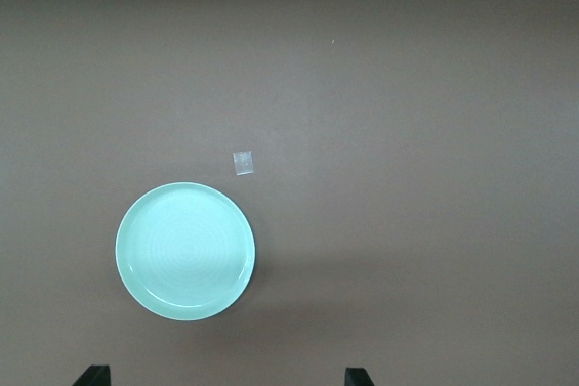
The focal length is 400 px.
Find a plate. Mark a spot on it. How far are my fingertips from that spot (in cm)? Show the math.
Where the fingertips would meet: pixel (229, 376), depth ~ 16.4 cm
Plate: pixel (183, 247), depth ~ 53.4 cm
Forward = object depth - fingertip depth = 53.4 - 16.4 = 37.0 cm
Right of the fingertips ~ -8.4 cm
Down from the fingertips ~ -3.5 cm
Straight-line distance = sqrt(forward**2 + right**2 + down**2) = sqrt(37.0**2 + (-8.4)**2 + (-3.5)**2) = 38.1 cm
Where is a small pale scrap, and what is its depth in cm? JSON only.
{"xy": [243, 160], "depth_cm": 52.7}
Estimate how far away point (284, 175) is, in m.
0.528
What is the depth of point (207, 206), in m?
0.528
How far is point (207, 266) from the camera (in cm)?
53.6
